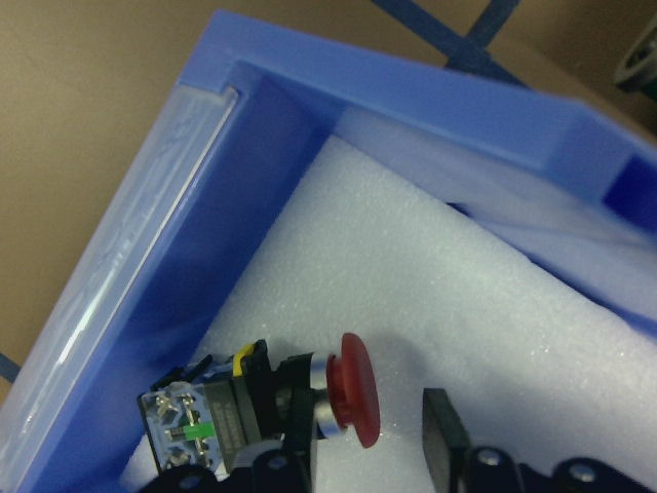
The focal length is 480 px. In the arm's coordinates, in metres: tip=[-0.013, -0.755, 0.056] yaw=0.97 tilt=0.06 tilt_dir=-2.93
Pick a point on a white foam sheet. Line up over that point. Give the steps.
White foam sheet: at (548, 379)
Going straight down, the gripper lands at: (368, 419)
Error right in the picture ≈ 0.070 m
Error up in the picture ≈ 0.003 m
Picture right, in the arm's axes = (cos(yaw), sin(yaw)) = (cos(0.97), sin(0.97)) = (0.565, 0.825)
Picture up, in the arm's axes = (-sin(yaw), cos(yaw)) = (-0.825, 0.565)
Move = error right × picture right + error up × picture up = 0.070 × (0.565, 0.825) + 0.003 × (-0.825, 0.565) = (0.037, 0.059) m
New position = tip + move = (-0.013, -0.755) + (0.037, 0.059) = (0.024, -0.696) m
Length of the move = √(0.037² + 0.059²) = 0.070 m
Lined up before moving (within 0.02 m)? 0.070 ≥ 0.02, so no
